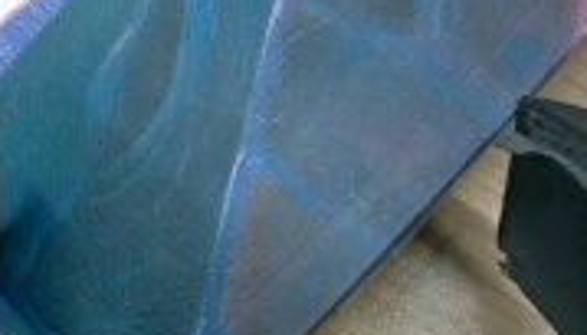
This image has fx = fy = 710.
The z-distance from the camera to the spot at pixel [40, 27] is twelve centimetres.
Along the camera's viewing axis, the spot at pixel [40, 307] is ten centimetres out.
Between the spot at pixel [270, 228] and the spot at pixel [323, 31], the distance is three centimetres.
